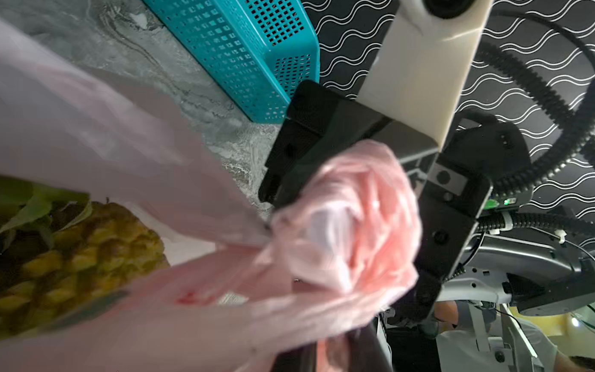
> Please estimate how far point (x=241, y=111) lies from point (x=593, y=189). Measure in metres. Roughly is fine.
I'd say 0.74 m.
> How long would a straight line from point (x=174, y=73) to point (x=487, y=246) be? Measure in metres. Roughly is fine.
Around 0.41 m.
> how far away is point (x=183, y=87) from the camera in this shot
Measure in metres. Roughly is fine.
0.39 m from the camera.
> Determine the distance from point (x=309, y=105) to point (x=183, y=87). Measure in metres. Roughly is fine.
Looks like 0.30 m.
